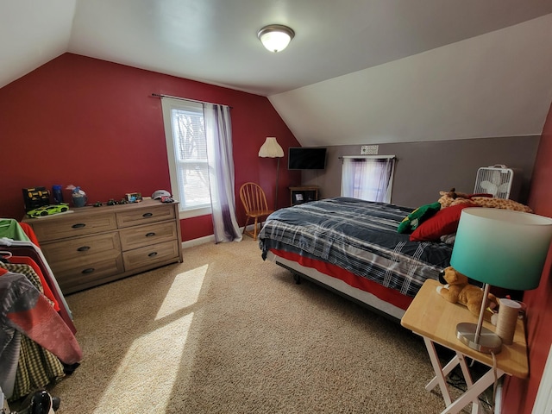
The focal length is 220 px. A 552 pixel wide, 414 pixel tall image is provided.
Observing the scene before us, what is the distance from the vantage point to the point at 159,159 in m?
2.98

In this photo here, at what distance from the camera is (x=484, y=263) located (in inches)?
27.8

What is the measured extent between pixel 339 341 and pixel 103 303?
2.13 metres

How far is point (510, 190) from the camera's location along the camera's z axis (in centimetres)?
248

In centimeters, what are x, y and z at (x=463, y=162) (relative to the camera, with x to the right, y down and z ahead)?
(252, -60, 300)

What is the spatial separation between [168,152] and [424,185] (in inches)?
147

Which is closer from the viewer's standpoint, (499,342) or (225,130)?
(499,342)

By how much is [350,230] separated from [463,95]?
7.04 feet

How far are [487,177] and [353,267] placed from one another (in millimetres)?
2409

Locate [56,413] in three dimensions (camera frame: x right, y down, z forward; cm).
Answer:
(-116, 110, 118)

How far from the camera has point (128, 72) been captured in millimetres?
2627

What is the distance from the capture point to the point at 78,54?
2303 mm

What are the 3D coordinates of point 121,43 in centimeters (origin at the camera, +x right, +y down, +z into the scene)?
(-146, -155, 211)

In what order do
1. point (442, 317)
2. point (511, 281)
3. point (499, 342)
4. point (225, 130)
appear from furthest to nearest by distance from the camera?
point (225, 130) > point (442, 317) > point (499, 342) > point (511, 281)

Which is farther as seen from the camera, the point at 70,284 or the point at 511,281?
the point at 70,284

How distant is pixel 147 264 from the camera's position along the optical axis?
2631 mm

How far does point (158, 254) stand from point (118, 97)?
190 centimetres

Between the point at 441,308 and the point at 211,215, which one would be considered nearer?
the point at 441,308

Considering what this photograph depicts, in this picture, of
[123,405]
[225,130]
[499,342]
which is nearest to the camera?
[499,342]

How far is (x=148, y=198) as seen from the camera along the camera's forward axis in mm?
2887

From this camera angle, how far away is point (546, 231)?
2.09 ft

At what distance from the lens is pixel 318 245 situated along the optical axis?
1978 millimetres

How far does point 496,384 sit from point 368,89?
3.09 meters
